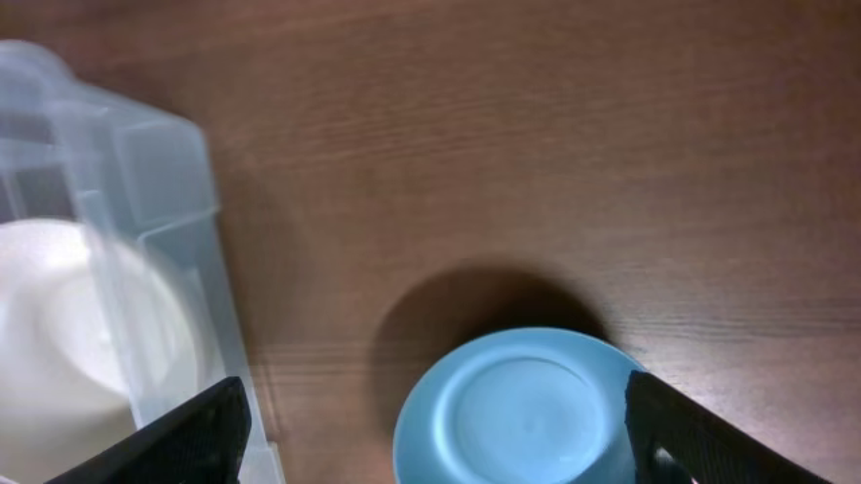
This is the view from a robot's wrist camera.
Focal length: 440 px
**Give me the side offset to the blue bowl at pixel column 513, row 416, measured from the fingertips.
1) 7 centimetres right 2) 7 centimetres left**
1) 7 centimetres right

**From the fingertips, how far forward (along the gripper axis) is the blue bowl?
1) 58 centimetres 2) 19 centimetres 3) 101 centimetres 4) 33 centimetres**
2) 19 centimetres

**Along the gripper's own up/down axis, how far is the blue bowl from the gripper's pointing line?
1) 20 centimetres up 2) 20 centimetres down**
2) 20 centimetres down

